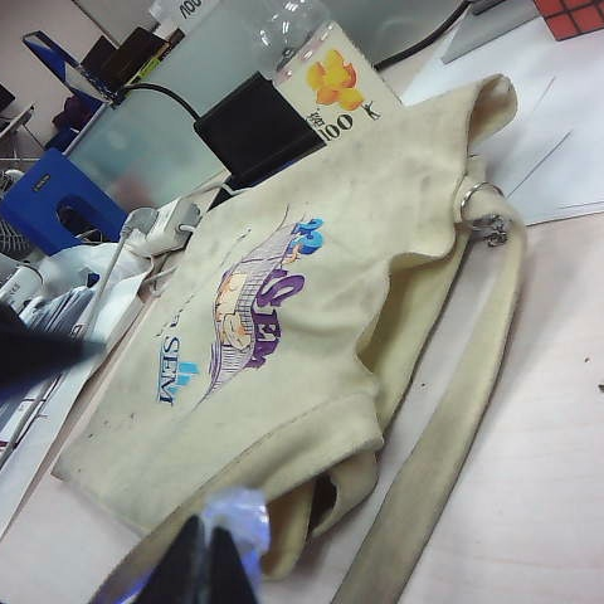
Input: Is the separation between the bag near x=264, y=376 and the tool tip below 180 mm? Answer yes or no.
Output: No.
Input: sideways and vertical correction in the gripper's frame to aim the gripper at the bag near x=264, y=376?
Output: Right: 8 mm and down: 154 mm.
